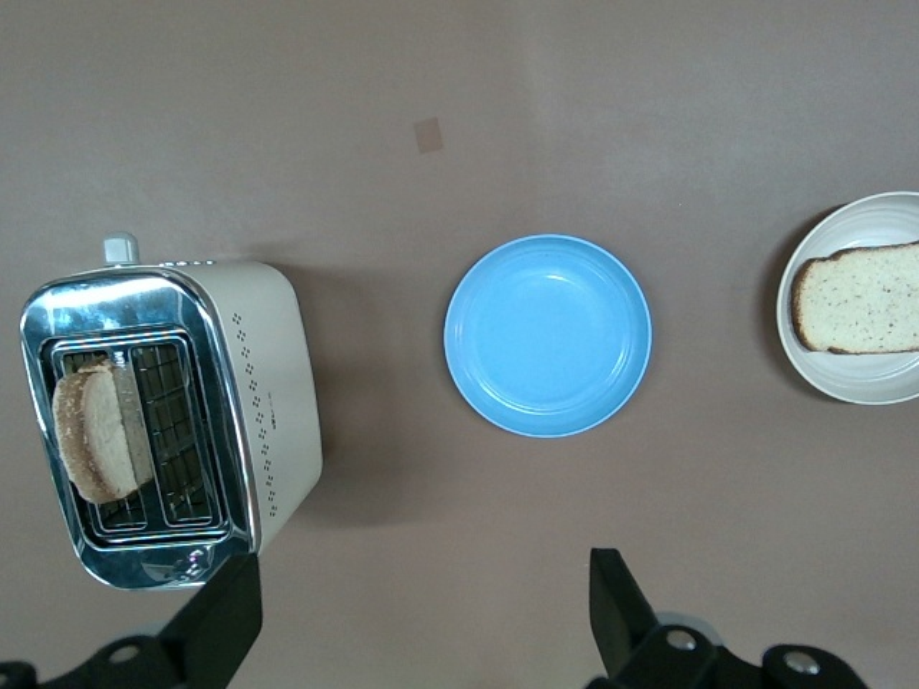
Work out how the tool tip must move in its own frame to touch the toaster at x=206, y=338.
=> left: 17.3 cm; up: 5.1 cm; forward: 23.4 cm
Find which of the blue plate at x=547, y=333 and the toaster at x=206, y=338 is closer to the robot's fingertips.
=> toaster
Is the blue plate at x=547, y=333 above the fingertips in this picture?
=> yes
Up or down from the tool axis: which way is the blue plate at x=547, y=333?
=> up
